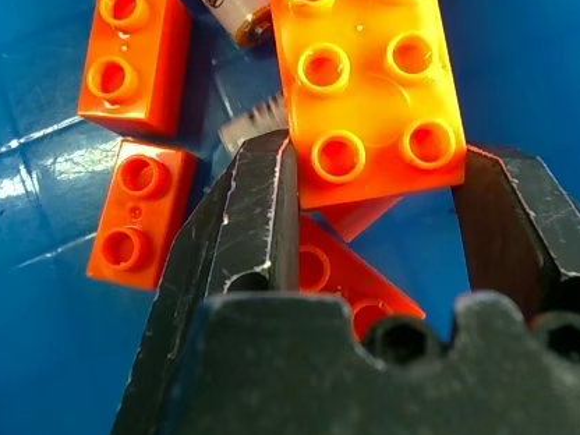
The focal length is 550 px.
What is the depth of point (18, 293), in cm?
12.6
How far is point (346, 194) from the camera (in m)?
0.10
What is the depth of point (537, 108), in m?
0.12
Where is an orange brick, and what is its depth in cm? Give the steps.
Pixel: (360, 39)
Edges: (278, 51), (440, 25)
Apparent span = √((440 − 278)² + (51 − 25)²) = 164 px
Real span ≈ 3.0 cm
Distance = focal length × real span / apparent span = 550 × 3.0 / 164 = 10.1 cm
